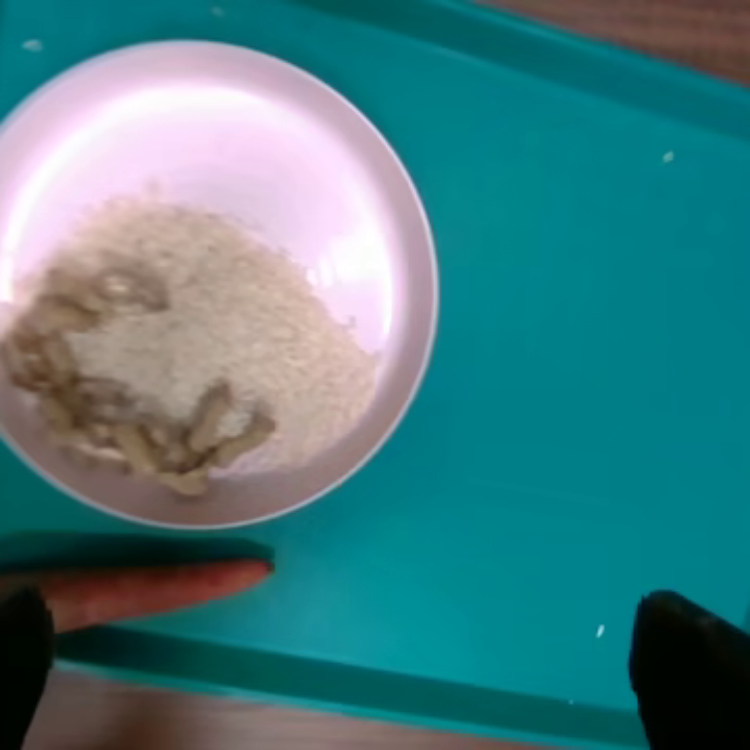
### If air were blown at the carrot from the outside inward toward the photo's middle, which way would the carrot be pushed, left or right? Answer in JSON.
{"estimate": "right"}

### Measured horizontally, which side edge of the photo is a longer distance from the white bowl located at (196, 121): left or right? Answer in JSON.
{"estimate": "right"}

